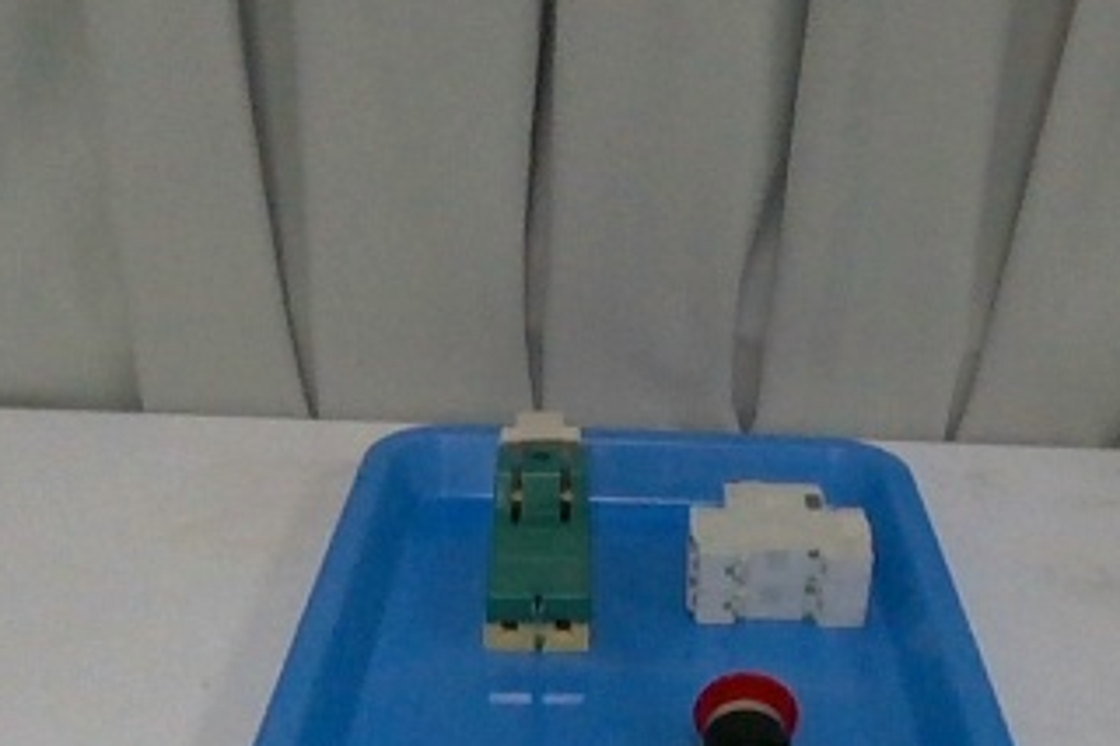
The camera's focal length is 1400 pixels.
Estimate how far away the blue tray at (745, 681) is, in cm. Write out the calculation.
Actual span ≈ 25.8 cm
Opposite edges: (287, 664), (993, 691)
Span in pixels = √((993 - 287)² + (691 - 664)²) = 707 px
Depth = focal length · actual span / span in pixels = 1400 · 25.8 / 707 = 51.1 cm
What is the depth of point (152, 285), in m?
0.698
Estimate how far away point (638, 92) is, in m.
0.627
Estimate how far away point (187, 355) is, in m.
0.725
